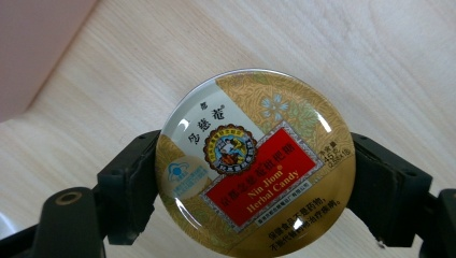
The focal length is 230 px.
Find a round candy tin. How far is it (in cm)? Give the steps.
Location: (255, 161)
Edge pixels: (156, 162), (354, 162)
Size in the image = 354 - 156 = 198 px
Physical size ≈ 6.3 cm
Depth = focal length * physical size / size in the image = 230 * 6.3 / 198 = 7.3 cm
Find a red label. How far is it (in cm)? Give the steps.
Location: (247, 190)
Edge pixels: (224, 212), (300, 146)
Size in the image = sqrt((300 - 224)^2 + (212 - 146)^2) = 101 px
Physical size ≈ 3.2 cm
Depth = focal length * physical size / size in the image = 230 * 3.2 / 101 = 7.3 cm
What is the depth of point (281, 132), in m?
0.07
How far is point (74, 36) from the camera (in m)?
0.13
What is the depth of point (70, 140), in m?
0.14
